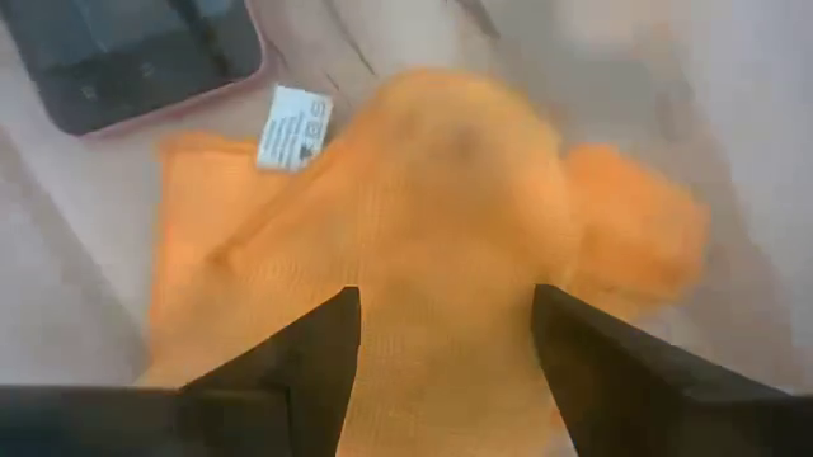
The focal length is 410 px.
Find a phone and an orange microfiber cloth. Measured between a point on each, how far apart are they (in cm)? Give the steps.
Phone: pixel (125, 57), depth ≈ 14.4 cm
Orange microfiber cloth: pixel (438, 213), depth ≈ 12.8 cm
Difference in the image plane ≈ 12.3 cm
Depth difference = 14.4 - 12.8 = 1.6 cm
Total distance = √(difference in the image plane² + depth difference²) = √(12.3² + 1.6²) = 12.4 cm
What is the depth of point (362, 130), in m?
0.137
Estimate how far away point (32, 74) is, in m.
0.143
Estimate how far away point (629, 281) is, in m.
0.138
